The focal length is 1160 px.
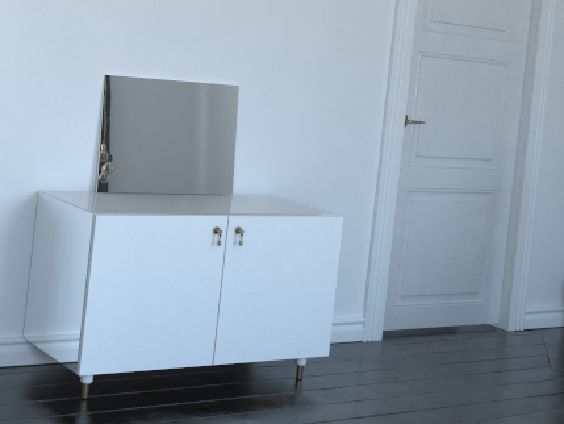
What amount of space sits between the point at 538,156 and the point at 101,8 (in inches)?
112

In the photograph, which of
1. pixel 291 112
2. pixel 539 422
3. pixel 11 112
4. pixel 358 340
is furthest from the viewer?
pixel 358 340

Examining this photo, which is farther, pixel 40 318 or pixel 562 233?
pixel 562 233

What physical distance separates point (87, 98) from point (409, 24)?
1.82 metres

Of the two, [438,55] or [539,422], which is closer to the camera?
[539,422]

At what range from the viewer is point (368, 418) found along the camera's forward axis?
4834 mm

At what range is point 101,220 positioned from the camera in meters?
4.45

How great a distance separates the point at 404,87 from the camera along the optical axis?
5.91 meters

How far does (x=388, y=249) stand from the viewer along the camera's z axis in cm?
603

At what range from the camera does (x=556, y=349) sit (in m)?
6.36

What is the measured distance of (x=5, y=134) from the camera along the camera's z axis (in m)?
4.75

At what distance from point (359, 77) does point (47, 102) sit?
1.68m

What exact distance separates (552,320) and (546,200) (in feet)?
2.29

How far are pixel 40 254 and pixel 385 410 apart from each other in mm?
1561

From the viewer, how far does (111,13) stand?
4.92 meters

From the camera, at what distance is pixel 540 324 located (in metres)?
6.81

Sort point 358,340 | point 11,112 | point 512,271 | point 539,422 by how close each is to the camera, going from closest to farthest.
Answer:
point 11,112 → point 539,422 → point 358,340 → point 512,271

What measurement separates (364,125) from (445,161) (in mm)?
659

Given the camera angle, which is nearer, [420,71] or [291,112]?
[291,112]

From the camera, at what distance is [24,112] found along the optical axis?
478 cm

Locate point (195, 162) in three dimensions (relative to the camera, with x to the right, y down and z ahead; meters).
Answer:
(-0.39, -0.22, 5.26)

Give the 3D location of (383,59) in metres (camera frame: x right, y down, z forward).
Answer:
(0.51, -0.77, 5.84)

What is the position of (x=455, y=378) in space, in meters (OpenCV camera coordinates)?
(0.80, 0.76, 5.56)
